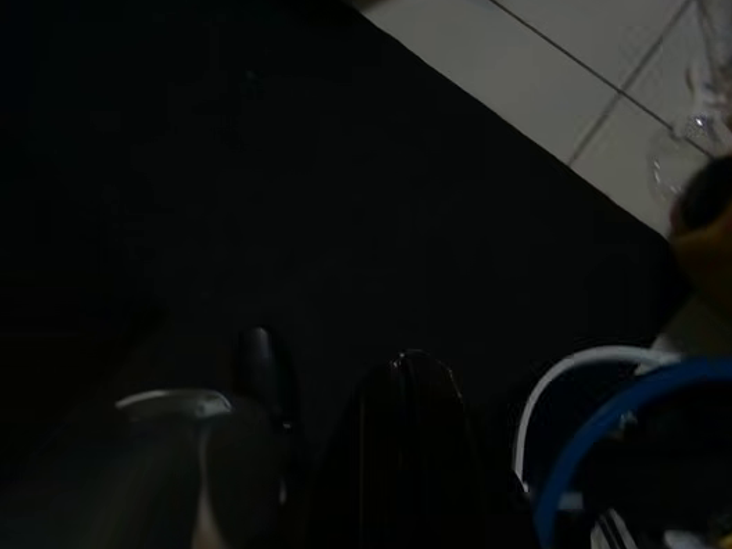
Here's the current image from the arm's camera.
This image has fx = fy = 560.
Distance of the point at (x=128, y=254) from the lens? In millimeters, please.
About 652 mm.
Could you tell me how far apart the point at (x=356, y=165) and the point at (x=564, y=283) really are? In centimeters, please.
About 28.7 cm.
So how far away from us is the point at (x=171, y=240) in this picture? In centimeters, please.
About 65.7 cm.
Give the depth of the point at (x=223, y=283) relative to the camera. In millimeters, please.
About 657 mm.
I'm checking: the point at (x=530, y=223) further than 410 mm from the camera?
Yes.
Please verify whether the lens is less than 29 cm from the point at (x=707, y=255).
No.
